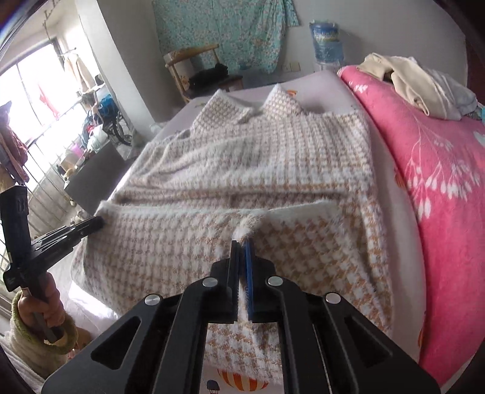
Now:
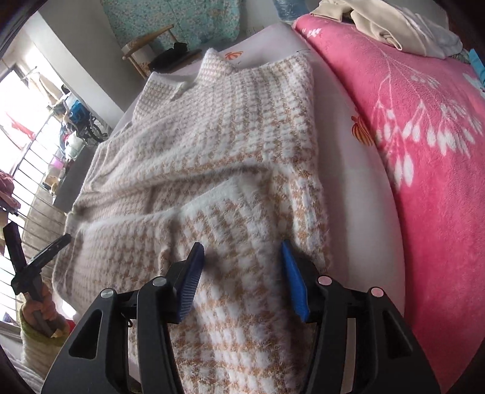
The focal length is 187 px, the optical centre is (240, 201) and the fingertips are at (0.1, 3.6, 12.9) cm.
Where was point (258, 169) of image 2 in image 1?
[341, 196]
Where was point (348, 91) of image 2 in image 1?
[389, 147]
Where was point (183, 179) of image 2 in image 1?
[267, 194]
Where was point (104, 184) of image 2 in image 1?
[168, 181]
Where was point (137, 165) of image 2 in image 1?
[224, 172]
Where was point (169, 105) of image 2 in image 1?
[244, 126]
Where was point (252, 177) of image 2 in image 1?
[337, 202]
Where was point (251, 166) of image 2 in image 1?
[339, 193]
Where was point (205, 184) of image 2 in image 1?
[289, 202]
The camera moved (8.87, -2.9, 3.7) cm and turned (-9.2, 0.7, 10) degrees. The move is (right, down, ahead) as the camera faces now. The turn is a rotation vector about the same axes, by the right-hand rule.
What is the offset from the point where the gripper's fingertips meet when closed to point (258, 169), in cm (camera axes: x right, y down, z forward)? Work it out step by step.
Same point in image 1: (341, 196)
Lens distortion: too large to triangulate
Depth ≈ 14.0 cm
Right of the camera = (x − centre x) × depth ÷ focal length = (258 − 240) × 14.0 ÷ 187 = 1.3 cm
Down from the camera = (y − centre y) × depth ÷ focal length = (169 − 201) × 14.0 ÷ 187 = -2.4 cm
From the fingertips = (right, down, depth) − fingertips = (1.3, -2.4, 14.0) − (0.1, 3.6, 12.9) = (1.2, -6.0, 1.1) cm
Between the fingers? no
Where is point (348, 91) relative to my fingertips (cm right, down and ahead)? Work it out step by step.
Same point in image 1: (389, 147)
Lens distortion: too large to triangulate
Depth ≈ 17.5 cm
Right of the camera ≈ 13.5 cm
Down from the camera ≈ -13.7 cm
From the fingertips = (right, down, depth) − fingertips = (13.5, -13.7, 17.5) − (0.1, 3.6, 12.9) = (13.4, -17.3, 4.6) cm
Between the fingers? no
